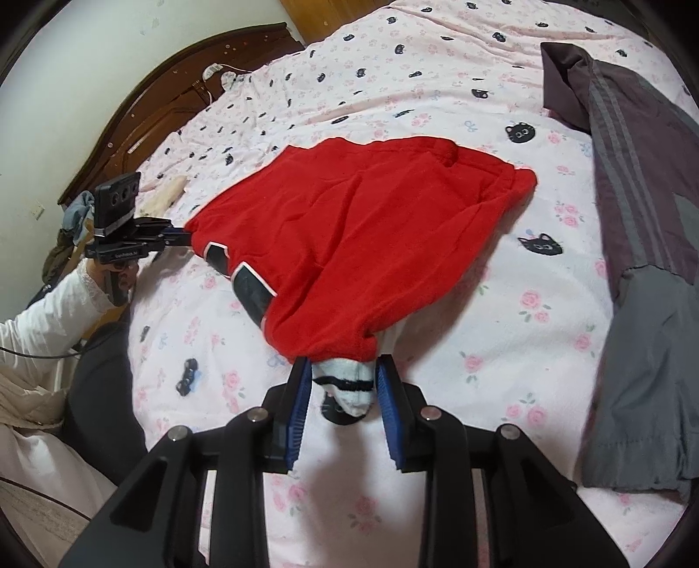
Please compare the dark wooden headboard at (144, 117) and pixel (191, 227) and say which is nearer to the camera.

Pixel (191, 227).

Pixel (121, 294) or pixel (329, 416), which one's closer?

Pixel (329, 416).

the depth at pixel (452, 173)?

Roughly 18.4 cm.

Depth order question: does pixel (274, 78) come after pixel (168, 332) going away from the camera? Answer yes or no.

Yes.

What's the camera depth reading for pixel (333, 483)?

Roughly 11.5 cm.

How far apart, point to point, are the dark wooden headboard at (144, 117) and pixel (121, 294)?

Roughly 135.4 cm.

